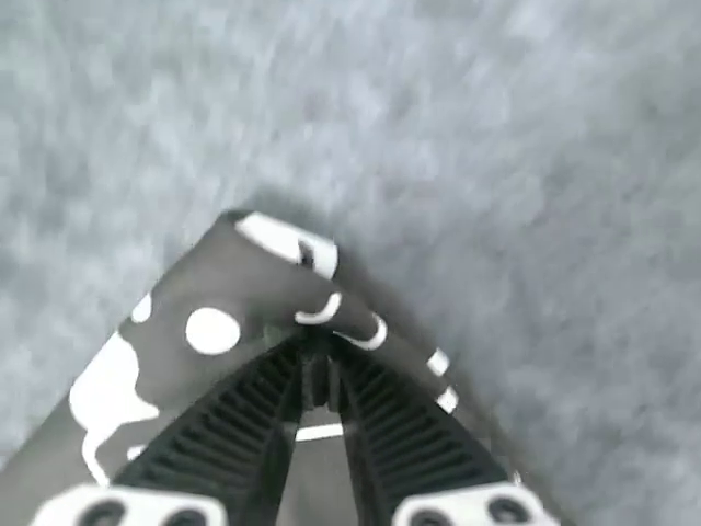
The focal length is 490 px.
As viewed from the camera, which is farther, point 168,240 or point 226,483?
point 168,240

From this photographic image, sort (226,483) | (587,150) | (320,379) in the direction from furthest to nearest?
1. (320,379)
2. (587,150)
3. (226,483)

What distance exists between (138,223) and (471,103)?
0.076 metres

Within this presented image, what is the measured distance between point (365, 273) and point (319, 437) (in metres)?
0.046

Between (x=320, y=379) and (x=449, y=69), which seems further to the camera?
(x=320, y=379)

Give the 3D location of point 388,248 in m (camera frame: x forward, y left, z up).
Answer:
(0.112, -0.006, 0.003)

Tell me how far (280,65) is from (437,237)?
0.048 m

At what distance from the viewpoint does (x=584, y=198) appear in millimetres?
106

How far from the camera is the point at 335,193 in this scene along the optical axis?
10.7cm

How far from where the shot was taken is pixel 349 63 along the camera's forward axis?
0.315 ft

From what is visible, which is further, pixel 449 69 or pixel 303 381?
pixel 303 381

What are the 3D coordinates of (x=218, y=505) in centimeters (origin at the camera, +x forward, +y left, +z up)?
(7.5, 2.2, -3.7)

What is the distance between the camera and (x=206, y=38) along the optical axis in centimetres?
9.5

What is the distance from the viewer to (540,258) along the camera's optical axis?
4.42 inches

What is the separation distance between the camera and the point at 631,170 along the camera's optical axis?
104 millimetres

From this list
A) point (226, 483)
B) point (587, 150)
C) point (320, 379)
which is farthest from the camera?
point (320, 379)

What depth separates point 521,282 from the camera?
11.5 cm

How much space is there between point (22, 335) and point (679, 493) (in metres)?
0.183

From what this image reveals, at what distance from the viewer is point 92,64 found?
0.097 meters

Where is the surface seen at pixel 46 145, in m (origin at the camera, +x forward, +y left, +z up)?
(0.104, 0.066, 0.025)

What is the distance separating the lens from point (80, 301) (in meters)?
0.119

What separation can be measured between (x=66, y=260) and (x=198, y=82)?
0.053 m

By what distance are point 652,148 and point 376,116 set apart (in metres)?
0.057
